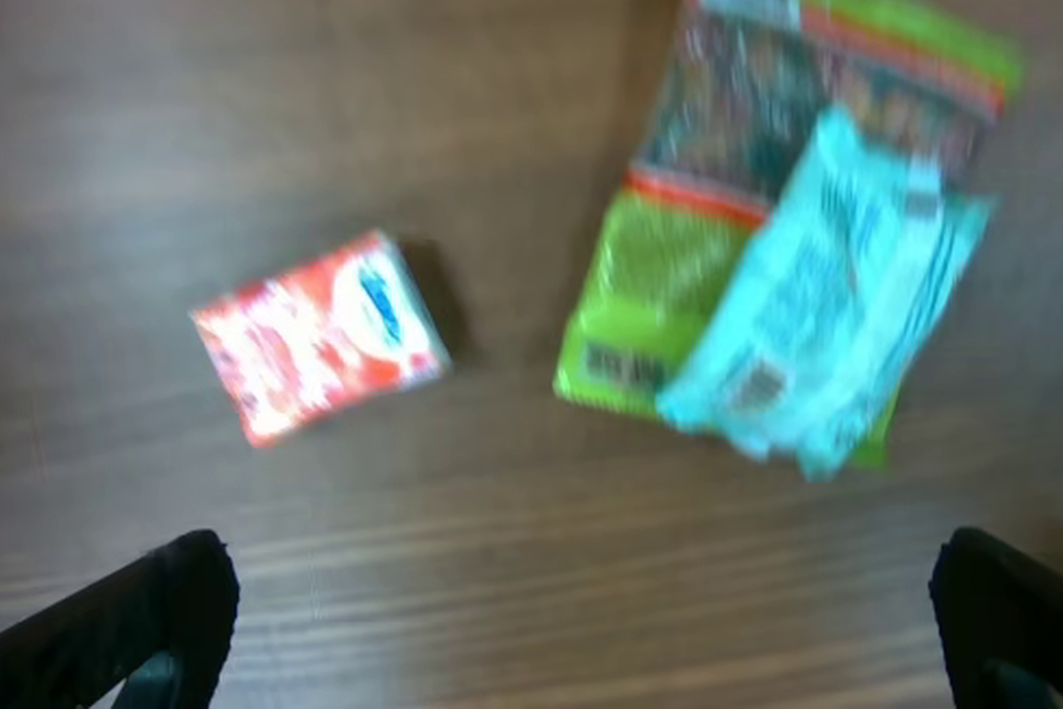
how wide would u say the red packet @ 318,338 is 5.0 cm
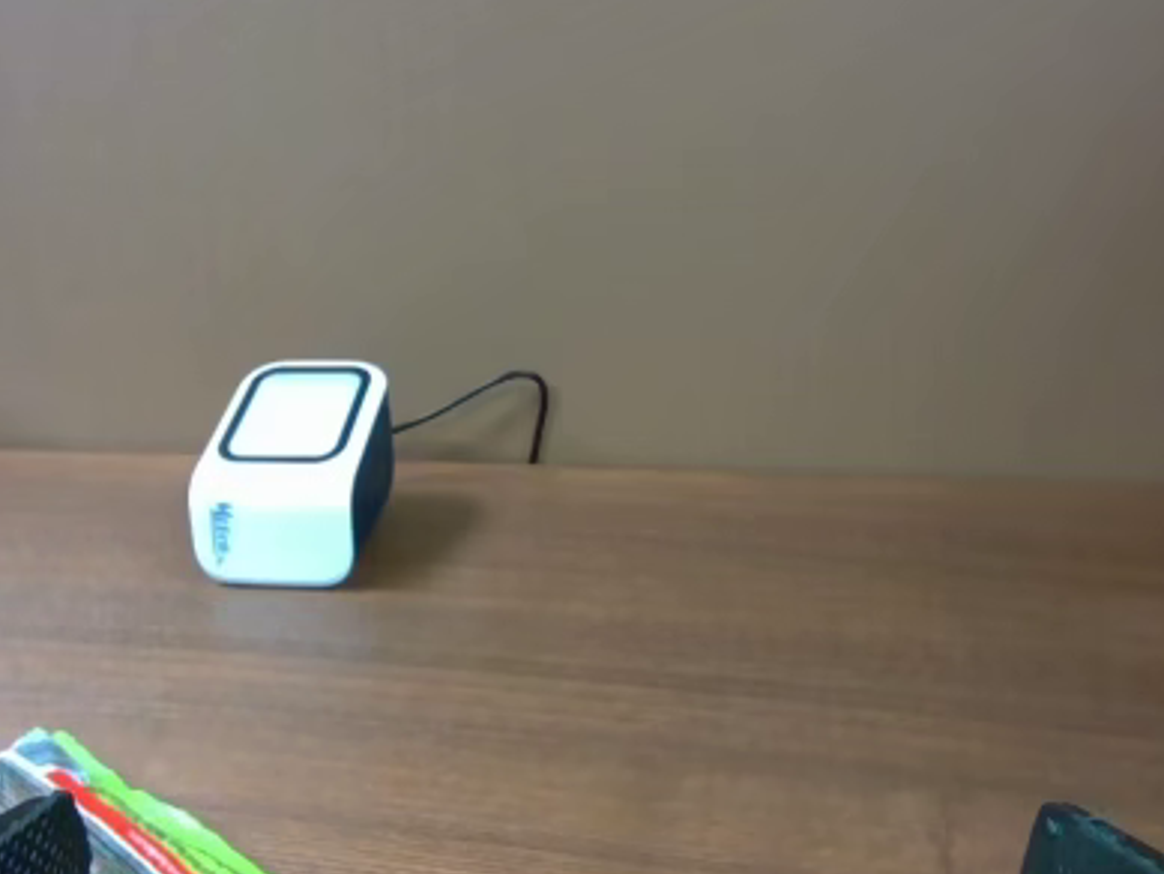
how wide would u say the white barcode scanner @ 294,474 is 10.2 cm
